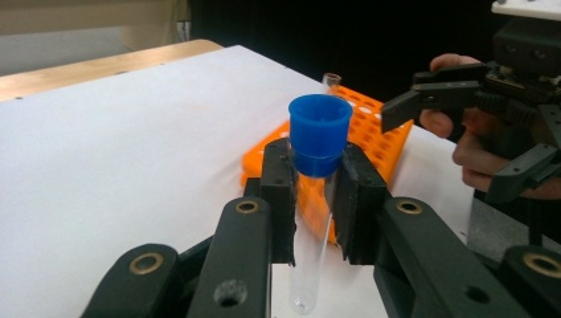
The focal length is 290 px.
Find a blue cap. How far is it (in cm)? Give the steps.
Position in the image: (320, 111)
Endpoints: (320, 94), (320, 176)
Size in pixels = 176 - 94 = 82 px
Real size ≈ 2.6 cm
Depth = focal length · real size / size in pixels = 290 · 2.6 / 82 = 9.2 cm
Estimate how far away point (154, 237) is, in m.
0.23
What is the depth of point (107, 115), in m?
0.34
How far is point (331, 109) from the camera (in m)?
0.09
